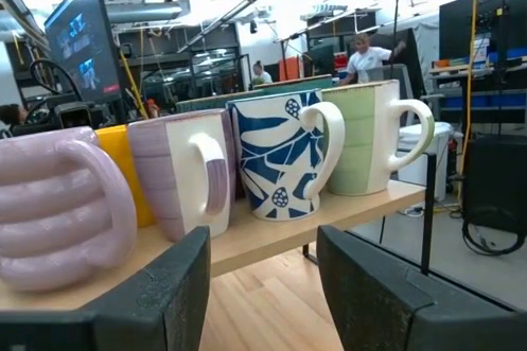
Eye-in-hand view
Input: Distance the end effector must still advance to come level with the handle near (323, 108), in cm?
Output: Approx. 15.8 cm.
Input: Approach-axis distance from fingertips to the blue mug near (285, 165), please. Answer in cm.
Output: The blue mug near (285, 165): 17.3 cm.
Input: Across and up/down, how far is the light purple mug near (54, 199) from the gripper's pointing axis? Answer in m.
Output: Shift 0.127 m left and 0.034 m down.
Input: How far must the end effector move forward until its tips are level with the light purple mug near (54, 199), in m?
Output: 0.104 m from the fingertips.
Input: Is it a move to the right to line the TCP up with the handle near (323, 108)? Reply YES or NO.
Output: YES
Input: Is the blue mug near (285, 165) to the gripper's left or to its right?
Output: That's right.
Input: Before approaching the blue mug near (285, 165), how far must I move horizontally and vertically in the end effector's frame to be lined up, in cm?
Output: Move 3.0 cm right and 3.4 cm down.
